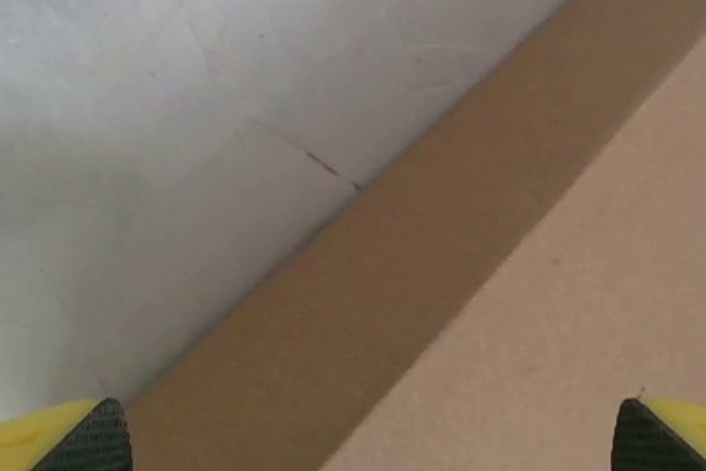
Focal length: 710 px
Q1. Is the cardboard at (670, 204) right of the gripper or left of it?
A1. right

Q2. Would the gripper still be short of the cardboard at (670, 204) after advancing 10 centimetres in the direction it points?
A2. nope

